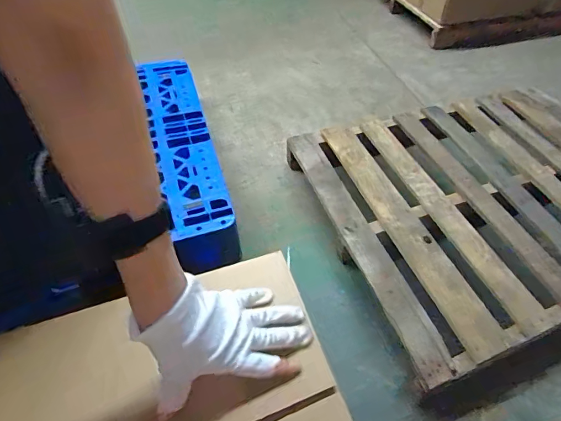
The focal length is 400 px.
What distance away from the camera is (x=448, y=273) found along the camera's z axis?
3.002 ft

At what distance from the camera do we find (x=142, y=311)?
15.31 inches

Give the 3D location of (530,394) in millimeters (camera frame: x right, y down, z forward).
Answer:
(557, 412, 829)

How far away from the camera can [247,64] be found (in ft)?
7.54

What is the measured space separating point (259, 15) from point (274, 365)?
237.2 cm

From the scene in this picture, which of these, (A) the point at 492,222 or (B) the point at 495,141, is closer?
(A) the point at 492,222

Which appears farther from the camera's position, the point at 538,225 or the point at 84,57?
the point at 538,225

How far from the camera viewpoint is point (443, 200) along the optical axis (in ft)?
3.48

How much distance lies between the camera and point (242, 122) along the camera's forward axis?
1.48m

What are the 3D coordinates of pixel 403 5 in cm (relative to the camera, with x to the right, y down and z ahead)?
(67.3, -113.3, 208.2)

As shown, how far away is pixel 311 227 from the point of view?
3.824ft

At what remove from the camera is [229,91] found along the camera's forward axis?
159.7 cm

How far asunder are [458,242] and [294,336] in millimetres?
684

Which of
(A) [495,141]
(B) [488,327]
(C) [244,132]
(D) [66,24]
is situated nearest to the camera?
(D) [66,24]

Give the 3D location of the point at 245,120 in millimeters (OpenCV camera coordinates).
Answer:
(-126, -332, 1491)

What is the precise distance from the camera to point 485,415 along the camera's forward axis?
804mm

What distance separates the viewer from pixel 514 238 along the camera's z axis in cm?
95.7

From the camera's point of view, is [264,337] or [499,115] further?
[499,115]

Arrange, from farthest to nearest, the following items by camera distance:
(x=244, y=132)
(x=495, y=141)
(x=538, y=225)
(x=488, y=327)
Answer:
(x=244, y=132) → (x=495, y=141) → (x=538, y=225) → (x=488, y=327)

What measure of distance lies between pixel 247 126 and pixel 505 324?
3.431ft

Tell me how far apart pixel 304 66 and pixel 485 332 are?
1.70 meters

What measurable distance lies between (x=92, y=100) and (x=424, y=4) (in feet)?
6.95

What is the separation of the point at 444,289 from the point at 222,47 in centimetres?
196.7
